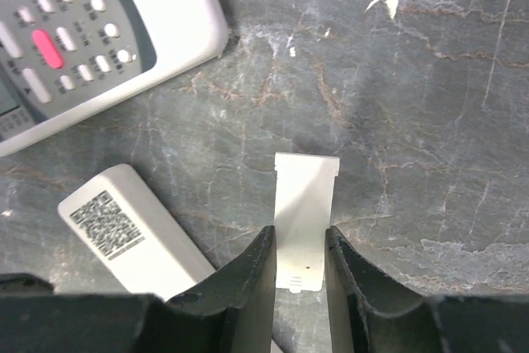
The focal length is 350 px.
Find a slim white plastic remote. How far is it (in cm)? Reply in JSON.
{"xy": [114, 212], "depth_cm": 15.6}
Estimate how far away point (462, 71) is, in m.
0.139
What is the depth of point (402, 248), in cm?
17.1
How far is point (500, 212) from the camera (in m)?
0.159
